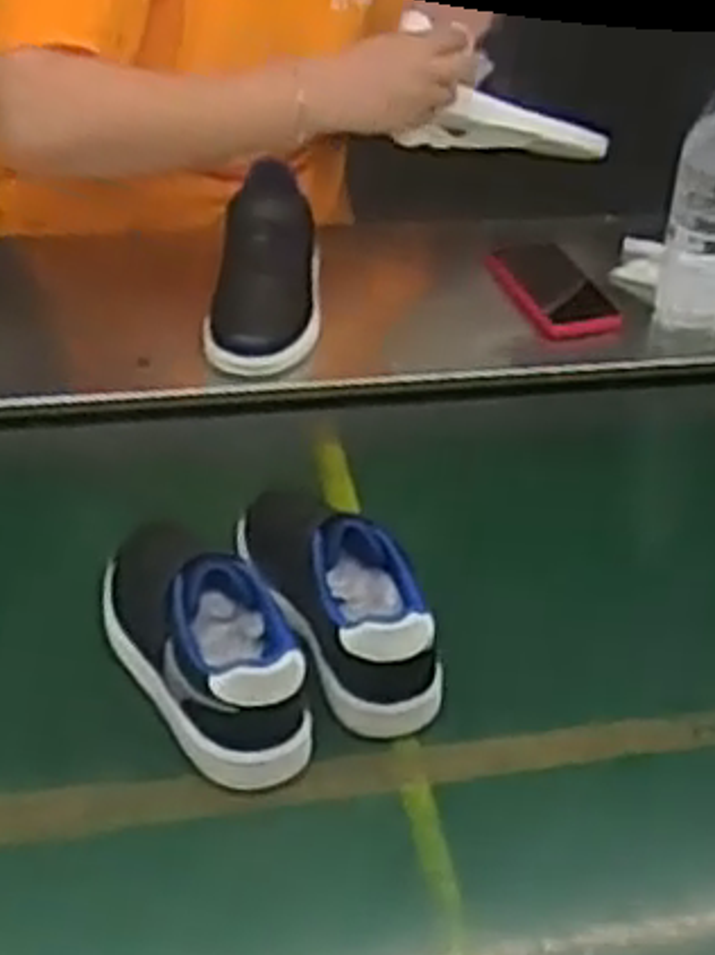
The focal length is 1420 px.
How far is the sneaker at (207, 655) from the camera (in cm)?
86.8
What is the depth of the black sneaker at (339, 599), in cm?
92.3
